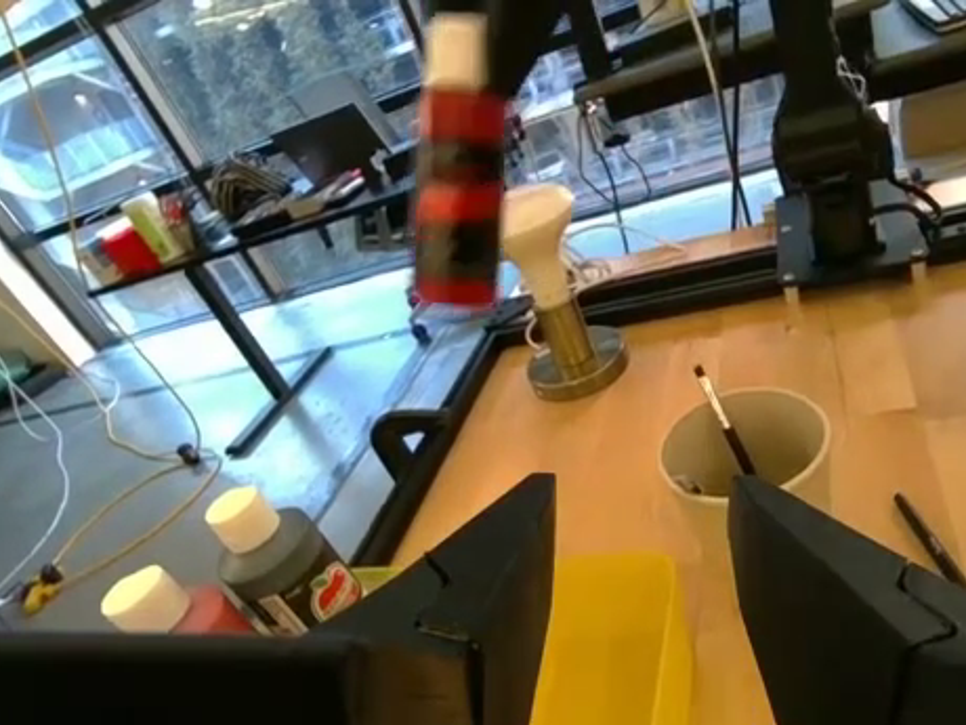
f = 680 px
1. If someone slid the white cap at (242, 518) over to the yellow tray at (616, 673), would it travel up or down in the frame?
down
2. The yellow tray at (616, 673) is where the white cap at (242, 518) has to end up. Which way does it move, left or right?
right
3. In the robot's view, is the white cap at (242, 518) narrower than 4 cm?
Yes.
